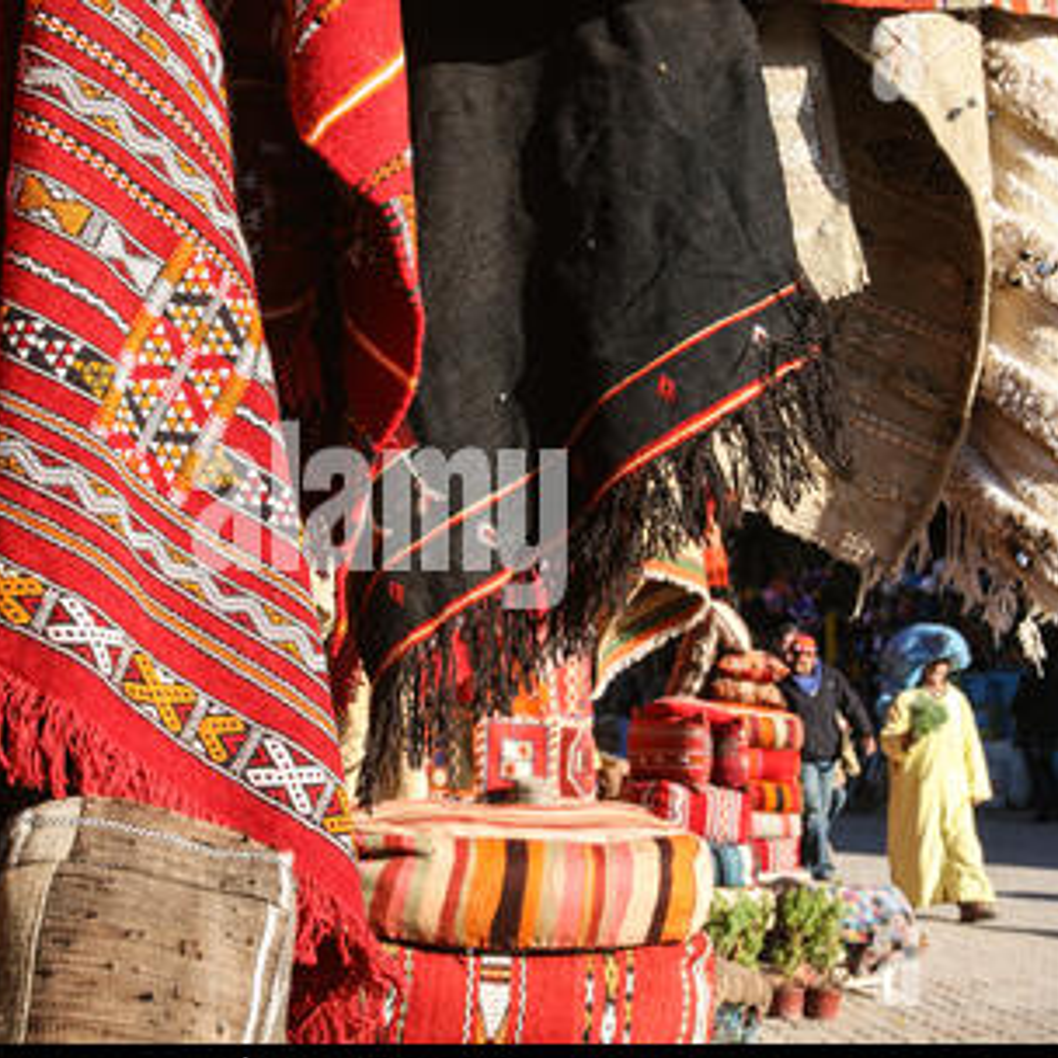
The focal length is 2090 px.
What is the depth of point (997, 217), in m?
2.559
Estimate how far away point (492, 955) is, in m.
3.790
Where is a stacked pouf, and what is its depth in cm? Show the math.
Position in the image: (541, 924)
Edges: (367, 896), (711, 951)
Apparent size = √((711 − 367)² + (951 − 896)²) = 348 px
Actual size ≈ 63.1 cm
Distance from the camera = focal length × actual size / apparent size = 2090 × 63.1 / 348 = 379.0 cm
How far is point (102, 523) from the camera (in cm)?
208.3
